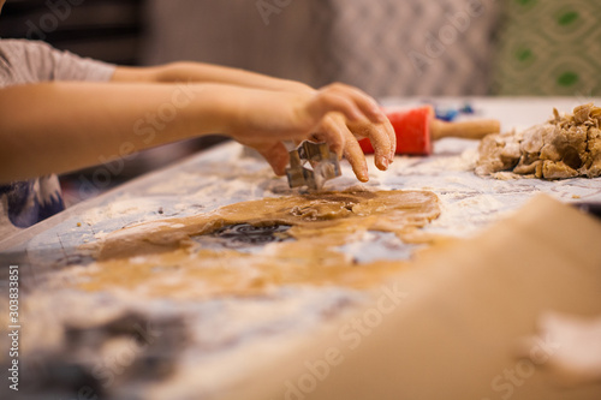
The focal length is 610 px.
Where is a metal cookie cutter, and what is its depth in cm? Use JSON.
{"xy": [316, 165], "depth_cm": 54.2}
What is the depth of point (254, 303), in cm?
36.9
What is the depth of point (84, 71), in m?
0.722
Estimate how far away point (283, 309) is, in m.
0.360
